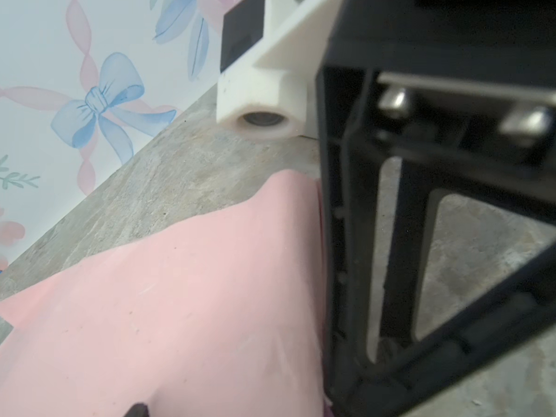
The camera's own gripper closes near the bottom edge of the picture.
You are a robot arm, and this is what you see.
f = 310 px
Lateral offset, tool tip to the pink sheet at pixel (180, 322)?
Left by 2.1 cm
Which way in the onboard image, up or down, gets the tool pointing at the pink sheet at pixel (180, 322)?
Up
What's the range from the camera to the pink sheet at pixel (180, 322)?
10.9 cm
